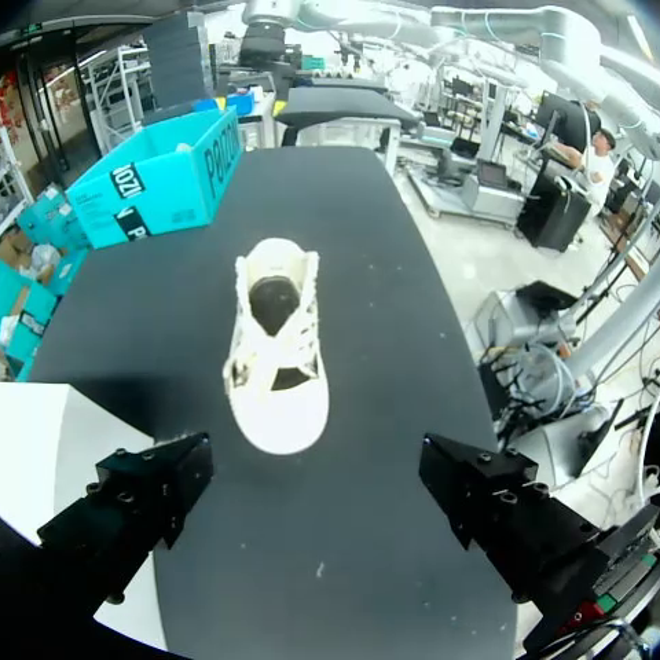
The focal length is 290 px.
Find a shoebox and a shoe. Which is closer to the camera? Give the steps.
Shoebox: at (161, 184), depth ≈ 39.0 cm
Shoe: at (274, 370), depth ≈ 24.7 cm
Compare the depths: 24.7 < 39.0
Closer: shoe
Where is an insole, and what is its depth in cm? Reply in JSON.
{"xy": [274, 299], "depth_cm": 29.0}
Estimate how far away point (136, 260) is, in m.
0.426
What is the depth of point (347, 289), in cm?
39.1
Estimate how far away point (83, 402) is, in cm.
17.2
